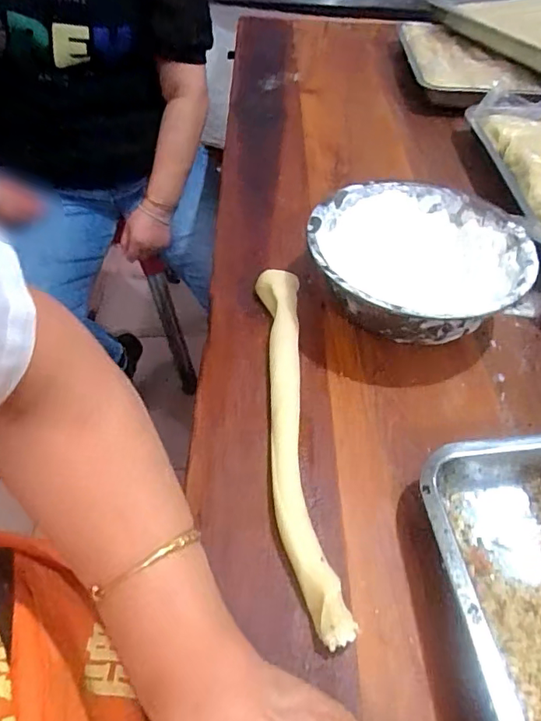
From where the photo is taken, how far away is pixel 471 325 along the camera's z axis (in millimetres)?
468

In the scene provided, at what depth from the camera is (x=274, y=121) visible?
0.864 meters

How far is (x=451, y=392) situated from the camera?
0.474m

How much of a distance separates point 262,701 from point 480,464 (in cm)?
22.3

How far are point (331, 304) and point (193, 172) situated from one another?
18.45 inches

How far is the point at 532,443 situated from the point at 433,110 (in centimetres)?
75.0

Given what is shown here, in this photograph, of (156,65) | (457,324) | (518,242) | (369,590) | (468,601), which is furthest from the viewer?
(156,65)

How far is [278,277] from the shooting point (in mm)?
547

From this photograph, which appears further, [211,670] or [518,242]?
[518,242]

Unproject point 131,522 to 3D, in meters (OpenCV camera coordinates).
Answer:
(-0.072, 0.084, 0.282)

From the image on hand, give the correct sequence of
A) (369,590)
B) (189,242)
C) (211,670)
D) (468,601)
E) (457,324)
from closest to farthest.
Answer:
(211,670), (468,601), (369,590), (457,324), (189,242)

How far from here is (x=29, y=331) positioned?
257mm

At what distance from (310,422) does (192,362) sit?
0.894m

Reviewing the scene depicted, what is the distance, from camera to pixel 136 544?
28.2cm

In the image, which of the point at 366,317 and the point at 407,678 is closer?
the point at 407,678

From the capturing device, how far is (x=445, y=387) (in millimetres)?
477

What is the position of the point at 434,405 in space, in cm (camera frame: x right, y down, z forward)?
(15.2, 4.1, 46.6)

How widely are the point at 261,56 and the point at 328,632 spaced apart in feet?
3.951

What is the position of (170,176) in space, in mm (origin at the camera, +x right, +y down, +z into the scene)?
(-170, -320, 893)

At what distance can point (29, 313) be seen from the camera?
258 mm

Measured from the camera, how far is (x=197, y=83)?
83.5 centimetres

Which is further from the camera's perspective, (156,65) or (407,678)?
(156,65)

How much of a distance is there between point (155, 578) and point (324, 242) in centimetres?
35.0
